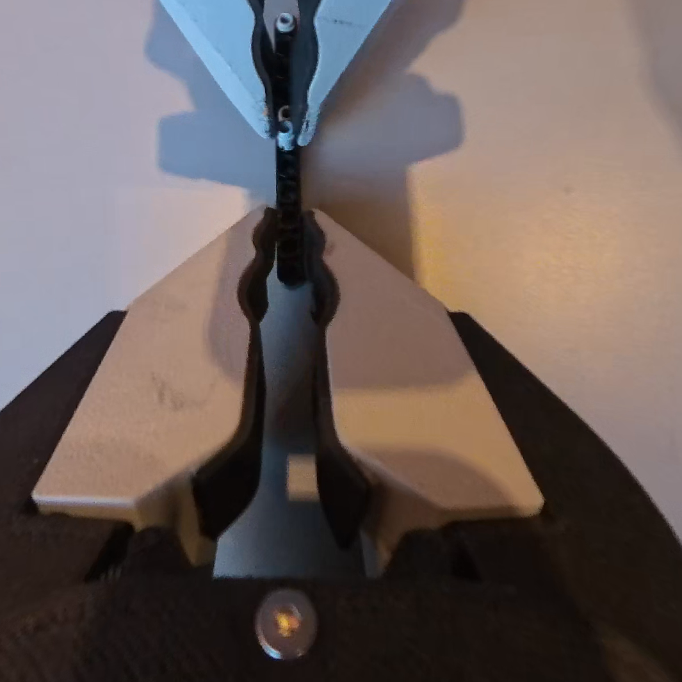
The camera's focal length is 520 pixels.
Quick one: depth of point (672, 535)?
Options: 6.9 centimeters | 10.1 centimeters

6.9 centimeters

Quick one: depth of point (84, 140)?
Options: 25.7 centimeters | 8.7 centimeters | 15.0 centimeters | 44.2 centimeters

15.0 centimeters

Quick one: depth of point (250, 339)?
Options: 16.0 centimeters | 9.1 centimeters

9.1 centimeters

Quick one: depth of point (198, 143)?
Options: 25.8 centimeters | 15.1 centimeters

15.1 centimeters

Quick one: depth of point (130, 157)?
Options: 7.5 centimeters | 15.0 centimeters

15.0 centimeters

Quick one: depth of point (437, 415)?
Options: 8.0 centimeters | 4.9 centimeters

8.0 centimeters

